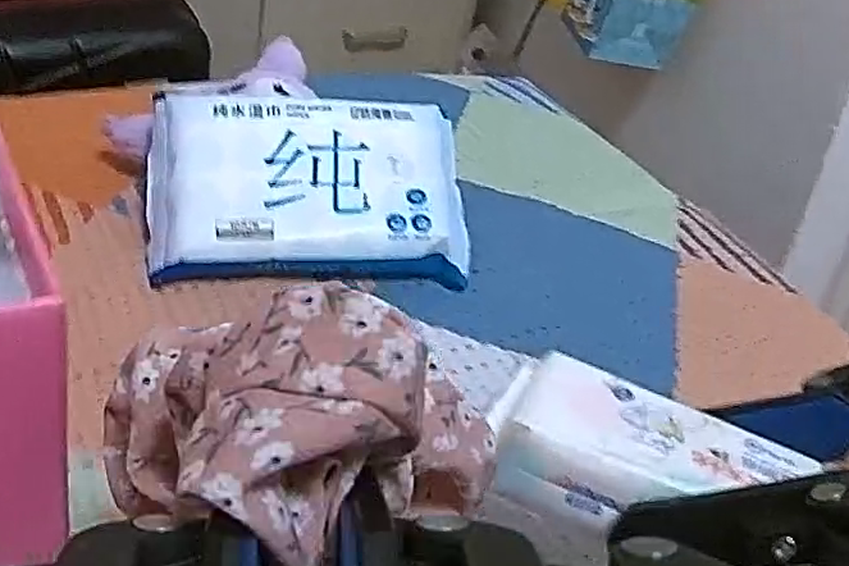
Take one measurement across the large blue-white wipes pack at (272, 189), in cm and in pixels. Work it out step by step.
Physical size ≈ 12.4 cm
Edges: (146, 188), (458, 192)
Size in pixels = √((458 − 146)² + (192 − 188)²) = 312 px
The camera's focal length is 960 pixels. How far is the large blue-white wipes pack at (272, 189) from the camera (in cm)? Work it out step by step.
Depth = focal length × physical size ÷ size in pixels = 960 × 12.4 ÷ 312 = 38.2 cm
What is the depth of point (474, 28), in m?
1.318
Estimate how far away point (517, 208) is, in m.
0.440
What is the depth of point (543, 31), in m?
1.233
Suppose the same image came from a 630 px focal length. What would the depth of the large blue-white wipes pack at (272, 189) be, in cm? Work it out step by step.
Depth = focal length × physical size ÷ size in pixels = 630 × 12.4 ÷ 312 = 25.0 cm
